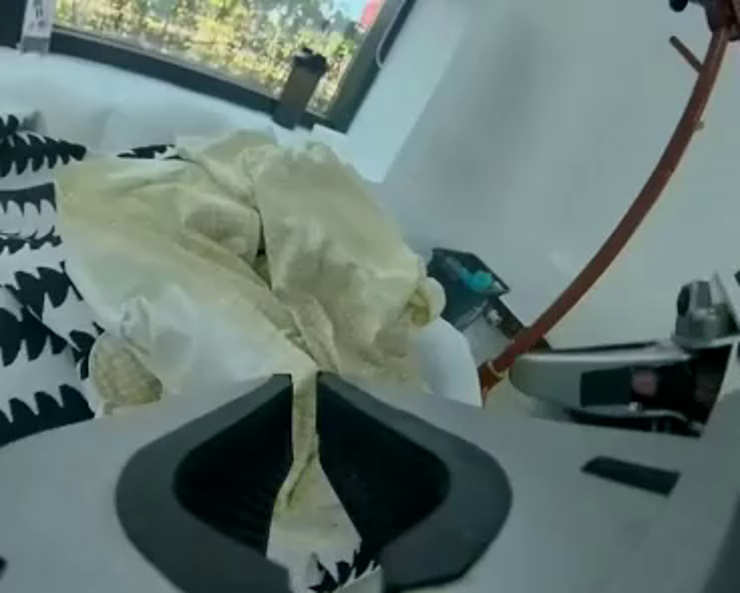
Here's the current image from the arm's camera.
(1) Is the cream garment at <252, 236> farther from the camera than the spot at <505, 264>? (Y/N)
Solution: N
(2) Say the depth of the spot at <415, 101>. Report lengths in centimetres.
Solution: 61.0 cm
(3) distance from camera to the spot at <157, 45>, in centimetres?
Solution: 43.3 cm
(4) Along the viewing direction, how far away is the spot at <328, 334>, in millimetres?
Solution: 212 mm
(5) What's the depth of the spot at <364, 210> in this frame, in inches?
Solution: 11.7 in
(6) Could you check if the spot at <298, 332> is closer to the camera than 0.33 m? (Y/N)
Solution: Y
